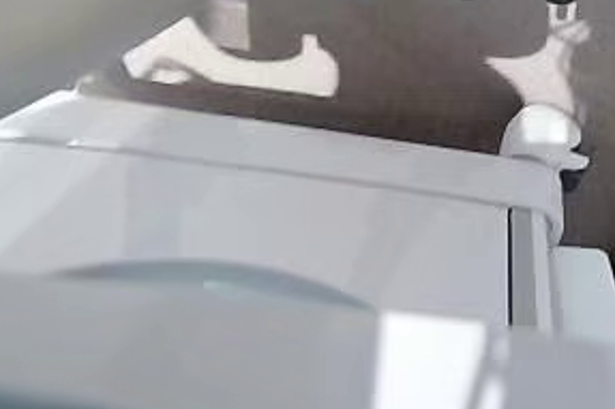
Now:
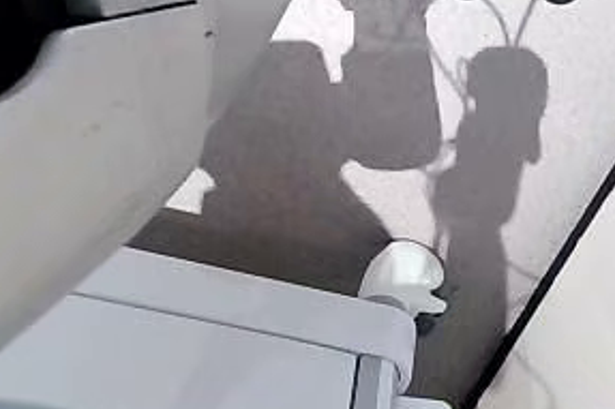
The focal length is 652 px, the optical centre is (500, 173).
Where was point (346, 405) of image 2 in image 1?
[503, 254]
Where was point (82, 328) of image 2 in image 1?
[254, 196]
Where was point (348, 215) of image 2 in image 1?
[480, 83]
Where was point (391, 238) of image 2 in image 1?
[526, 102]
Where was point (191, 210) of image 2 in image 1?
[331, 94]
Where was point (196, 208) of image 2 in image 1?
[334, 92]
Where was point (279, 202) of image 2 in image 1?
[410, 76]
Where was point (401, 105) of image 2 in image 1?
out of view
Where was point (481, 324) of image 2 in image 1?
out of view
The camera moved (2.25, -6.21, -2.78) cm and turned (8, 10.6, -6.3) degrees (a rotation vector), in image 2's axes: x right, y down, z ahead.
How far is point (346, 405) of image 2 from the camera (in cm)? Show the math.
Same point in image 1: (503, 254)
Lens distortion: small
Without the rotation = (503, 254) rotated by (-8, -10.6, 6.3) degrees = (365, 344)
Disparity in y = 344 - 405 = -61 px
Pixels from centre = 344 - 173 = 171 px
Depth = (focal length * move down - pixels from centre * move ahead) / disparity = (652 * (-6.21) - 171 * (-2.78)) / (-61) = (-4048.92 - (-475.38)) / (-61) = -3573.54 / (-61) = 58.6 cm
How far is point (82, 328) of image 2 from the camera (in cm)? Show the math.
Same point in image 1: (254, 196)
Lens distortion: too large to triangulate
Depth by eye ≈ 56.1 cm
